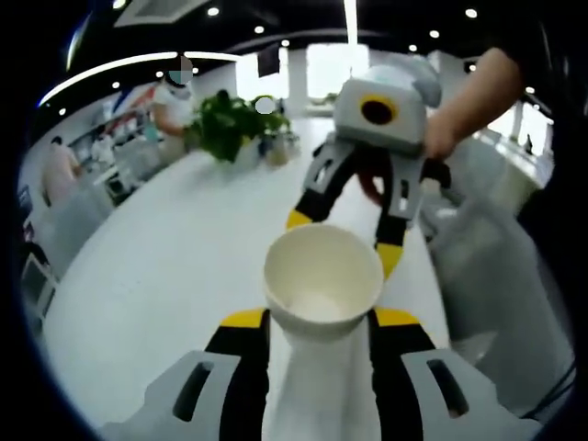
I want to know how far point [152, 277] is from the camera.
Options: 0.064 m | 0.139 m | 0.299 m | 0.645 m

0.299 m

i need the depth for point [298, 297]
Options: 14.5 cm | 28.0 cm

14.5 cm

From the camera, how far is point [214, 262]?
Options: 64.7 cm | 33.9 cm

33.9 cm

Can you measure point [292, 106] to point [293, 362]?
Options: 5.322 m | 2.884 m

5.322 m

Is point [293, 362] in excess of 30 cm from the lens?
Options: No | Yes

No

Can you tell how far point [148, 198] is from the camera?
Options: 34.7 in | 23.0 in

23.0 in

